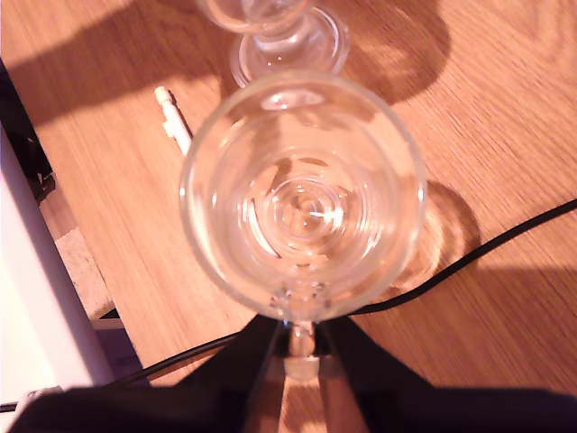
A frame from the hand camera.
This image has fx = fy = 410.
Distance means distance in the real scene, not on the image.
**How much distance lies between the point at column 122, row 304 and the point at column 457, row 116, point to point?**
~214 millimeters

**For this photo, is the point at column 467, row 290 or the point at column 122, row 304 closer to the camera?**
the point at column 467, row 290

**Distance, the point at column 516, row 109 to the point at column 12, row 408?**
~328 millimeters

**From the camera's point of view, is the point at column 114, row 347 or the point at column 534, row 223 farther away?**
the point at column 114, row 347

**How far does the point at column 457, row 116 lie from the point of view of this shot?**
~217 millimeters

